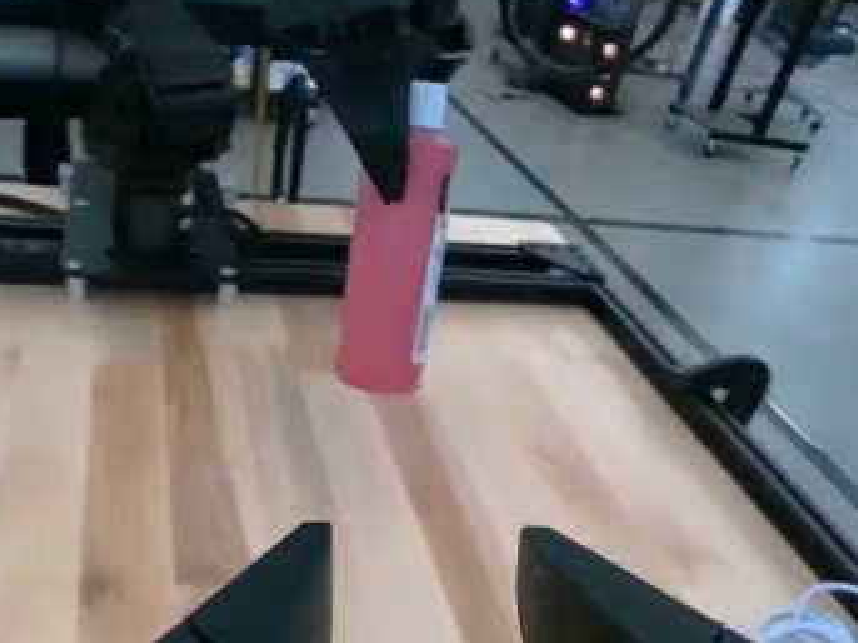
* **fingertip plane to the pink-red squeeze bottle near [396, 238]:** 33.9 centimeters
